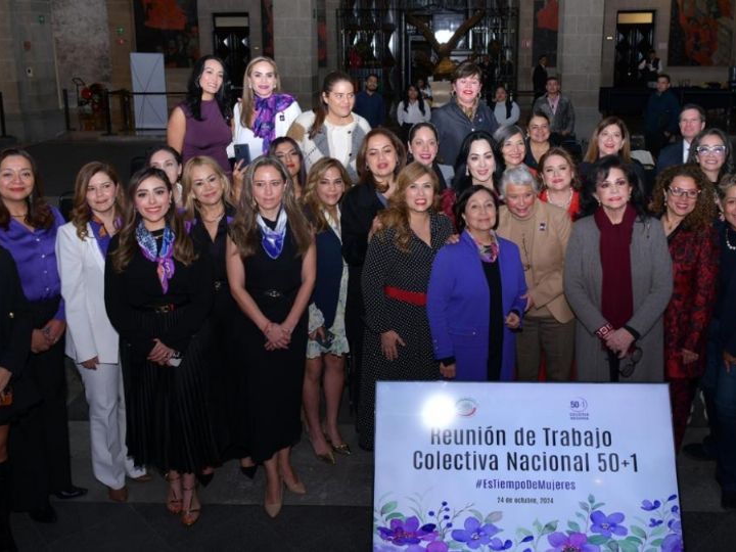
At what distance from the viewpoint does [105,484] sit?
4995 millimetres

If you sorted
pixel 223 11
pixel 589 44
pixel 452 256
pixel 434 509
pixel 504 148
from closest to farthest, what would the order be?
pixel 434 509
pixel 452 256
pixel 504 148
pixel 589 44
pixel 223 11

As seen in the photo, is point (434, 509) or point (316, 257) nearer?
point (434, 509)

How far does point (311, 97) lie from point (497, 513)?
14.4 m

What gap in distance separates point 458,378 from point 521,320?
51cm

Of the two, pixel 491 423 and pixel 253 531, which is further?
pixel 253 531

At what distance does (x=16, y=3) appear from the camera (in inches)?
730

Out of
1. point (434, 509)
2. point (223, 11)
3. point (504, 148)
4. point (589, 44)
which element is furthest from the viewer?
point (223, 11)

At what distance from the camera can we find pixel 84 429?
604 centimetres

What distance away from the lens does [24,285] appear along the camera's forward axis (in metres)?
4.65

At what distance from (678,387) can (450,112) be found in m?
2.97

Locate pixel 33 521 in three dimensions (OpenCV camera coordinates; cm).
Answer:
(-184, 135, 482)

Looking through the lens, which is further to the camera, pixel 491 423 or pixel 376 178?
pixel 376 178

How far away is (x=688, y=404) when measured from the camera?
16.4 ft

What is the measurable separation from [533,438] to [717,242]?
192cm

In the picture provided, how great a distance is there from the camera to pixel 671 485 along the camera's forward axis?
3471 millimetres

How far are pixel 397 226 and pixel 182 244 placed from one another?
3.88 feet

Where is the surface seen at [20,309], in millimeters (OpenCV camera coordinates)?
(-1703, 163, 4301)

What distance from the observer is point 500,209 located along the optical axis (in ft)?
17.0

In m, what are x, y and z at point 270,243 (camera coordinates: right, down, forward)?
(-0.53, -0.18, 4.71)

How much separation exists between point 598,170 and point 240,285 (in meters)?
2.06

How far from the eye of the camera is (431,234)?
4887 millimetres

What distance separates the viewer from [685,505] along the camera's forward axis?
15.7 feet
